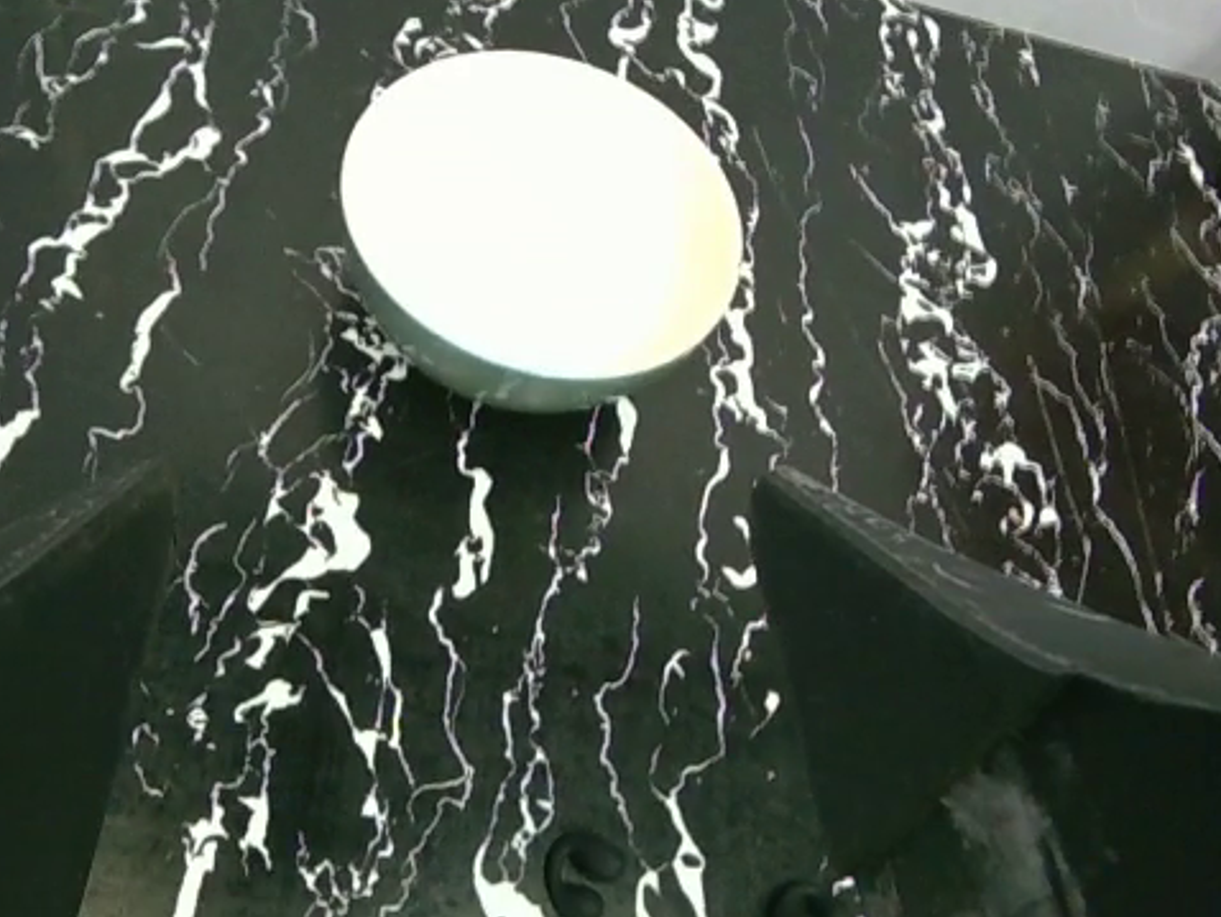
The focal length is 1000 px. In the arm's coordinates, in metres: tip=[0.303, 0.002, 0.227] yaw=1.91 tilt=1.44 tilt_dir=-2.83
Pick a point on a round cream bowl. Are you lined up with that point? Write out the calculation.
Round cream bowl: pixel (542, 226)
Spot straight below the gripper: (343, 762)
Gap right in the picture ≈ 0.064 m
Gap up in the picture ≈ 0.210 m
Picture right, in the arm's axes = (cos(yaw), sin(yaw)) = (cos(1.91), sin(1.91)) = (-0.333, 0.943)
Picture up, in the arm's axes = (-sin(yaw), cos(yaw)) = (-0.943, -0.333)
Move = gap right * picture right + gap up * picture up = 0.064 * (-0.333, 0.943) + 0.210 * (-0.943, -0.333) = (-0.219, -0.010) m
Goal = tip + move = (0.303, 0.002) + (-0.219, -0.010) = (0.084, -0.008) m
Length of the move = sqrt((-0.219)^2 + (-0.010)^2) = 0.219 m
Lined up (within 0.02 m)? 0.219 >= 0.02, so no
